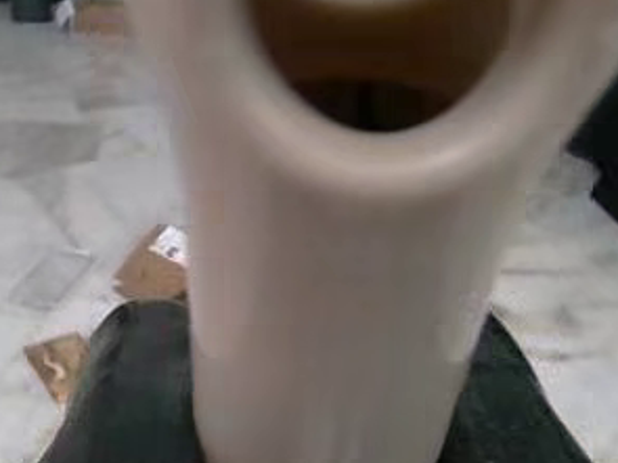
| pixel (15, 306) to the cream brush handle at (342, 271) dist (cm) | 136.0 |
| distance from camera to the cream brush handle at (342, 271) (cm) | 5.5 |
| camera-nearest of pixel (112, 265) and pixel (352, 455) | pixel (352, 455) |
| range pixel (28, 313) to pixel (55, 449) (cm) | 129.5 |
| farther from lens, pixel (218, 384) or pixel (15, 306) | pixel (15, 306) |
